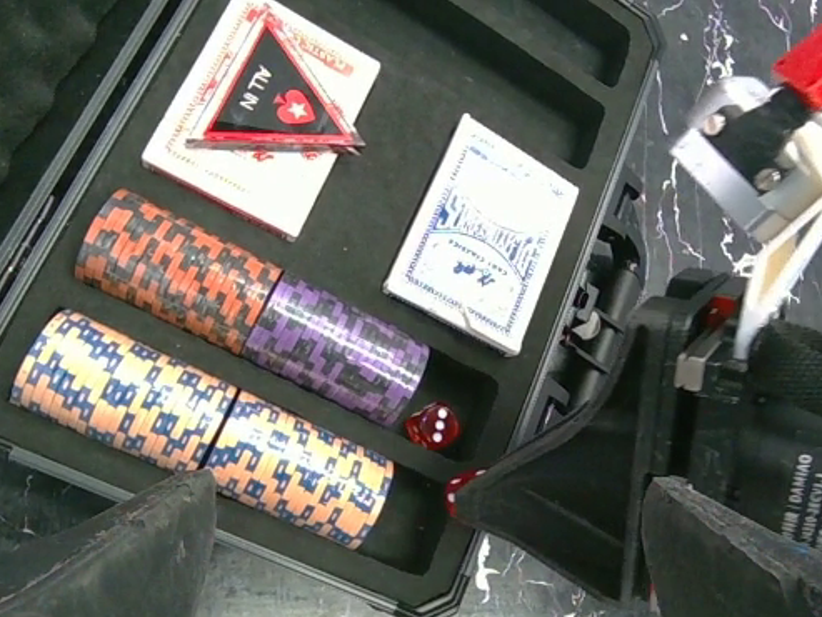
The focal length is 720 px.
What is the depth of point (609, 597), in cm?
23.7
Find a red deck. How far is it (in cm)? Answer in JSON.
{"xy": [245, 164], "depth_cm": 28.7}
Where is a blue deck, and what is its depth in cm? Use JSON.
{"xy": [486, 232], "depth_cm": 32.0}
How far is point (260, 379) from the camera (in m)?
0.285
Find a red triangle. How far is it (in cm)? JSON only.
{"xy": [274, 92], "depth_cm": 28.7}
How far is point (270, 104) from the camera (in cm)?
28.6
